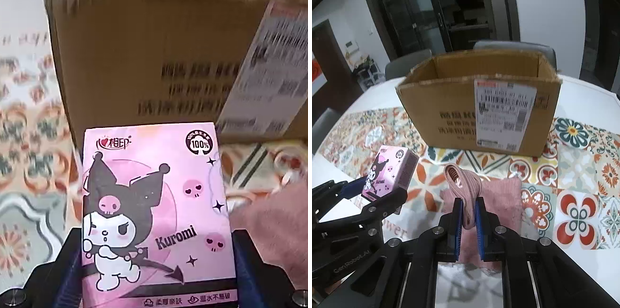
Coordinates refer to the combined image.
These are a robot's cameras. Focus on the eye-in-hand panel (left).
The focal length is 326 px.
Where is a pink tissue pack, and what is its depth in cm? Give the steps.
Location: (157, 224)
Edge pixels: (82, 225), (227, 216)
Span in the image = √((227 - 82)² + (225 - 216)²) = 145 px
Real span ≈ 4.8 cm
Depth = focal length · real span / span in the image = 326 · 4.8 / 145 = 10.8 cm
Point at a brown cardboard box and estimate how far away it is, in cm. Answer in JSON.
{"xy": [205, 43], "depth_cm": 19.5}
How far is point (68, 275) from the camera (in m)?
0.083
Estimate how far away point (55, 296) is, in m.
0.074
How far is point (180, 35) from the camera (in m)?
0.188
